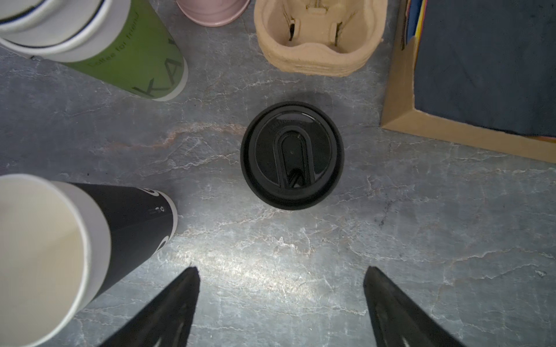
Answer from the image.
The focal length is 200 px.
Prompt: To crop this photo so the black paper cup at (80, 233) stays in but the pink cup at (207, 12) is cut off, which side should I trim from, right or left?
[A] left
[B] right
Response: [B] right

Prompt: Calling sorted(objects, key=lambda o: o.y) on pixel coordinates with y pointing down, which is first, the pink cup at (207, 12) or the black paper cup at (80, 233)?
[A] the black paper cup
[B] the pink cup
Response: [B] the pink cup

Prompt: Approaching the pink cup at (207, 12) to sweep it apart from the black lid at (292, 146): come at it from the left or right, in camera terms?
[A] right
[B] left
Response: [A] right

Prompt: Sweeping the black paper cup at (80, 233) closer to the black lid at (292, 146): fingers go on which side of the black paper cup at (80, 233), left or right, in the camera view?
[A] left
[B] right
Response: [A] left

